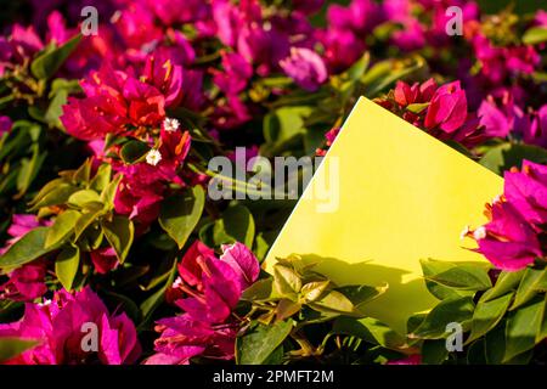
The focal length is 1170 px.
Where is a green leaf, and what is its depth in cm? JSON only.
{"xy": [370, 331], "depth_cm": 49.1}
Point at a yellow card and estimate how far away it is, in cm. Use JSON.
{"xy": [387, 209], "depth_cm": 50.7}
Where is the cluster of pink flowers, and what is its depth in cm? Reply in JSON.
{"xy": [206, 304], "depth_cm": 48.2}
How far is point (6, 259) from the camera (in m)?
0.556
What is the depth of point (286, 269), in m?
0.481
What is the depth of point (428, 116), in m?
0.525
